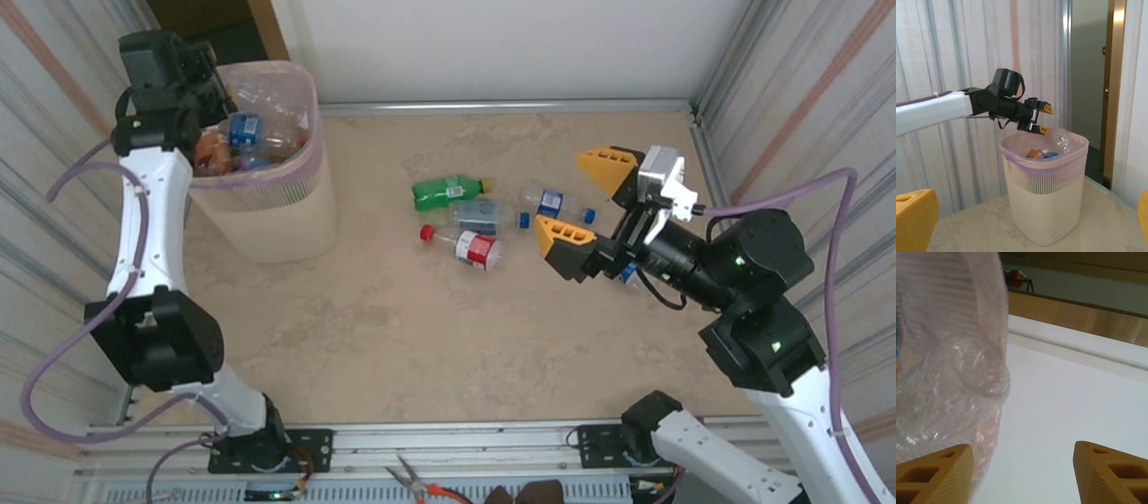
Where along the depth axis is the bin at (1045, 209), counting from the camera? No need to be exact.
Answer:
58cm
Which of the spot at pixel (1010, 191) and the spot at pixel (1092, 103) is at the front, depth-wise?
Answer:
The spot at pixel (1010, 191)
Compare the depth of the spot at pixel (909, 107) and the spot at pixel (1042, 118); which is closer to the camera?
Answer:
The spot at pixel (909, 107)
